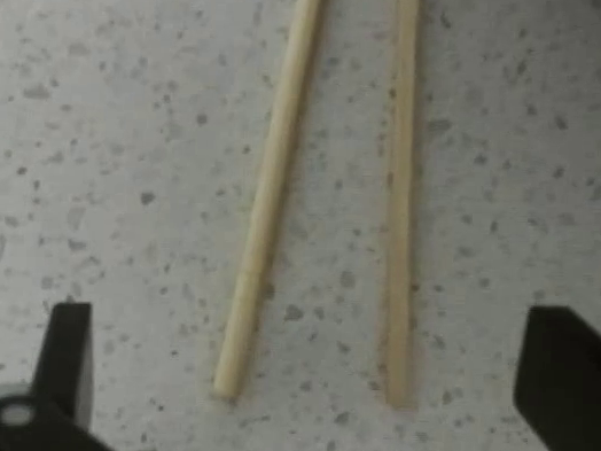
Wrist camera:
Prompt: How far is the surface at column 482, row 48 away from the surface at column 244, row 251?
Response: 3.0 inches

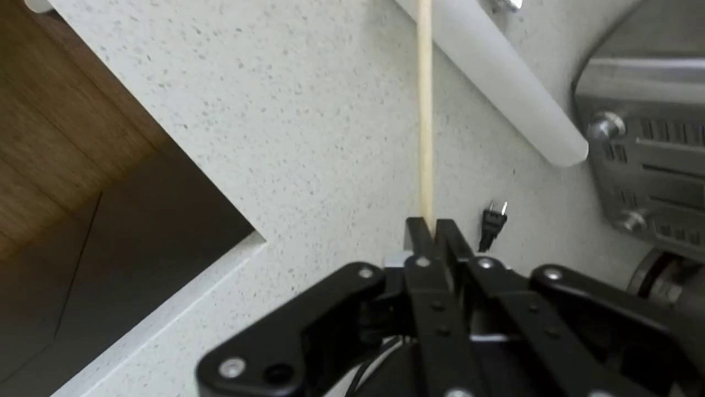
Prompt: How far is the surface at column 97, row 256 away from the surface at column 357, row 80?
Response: 20.9 inches

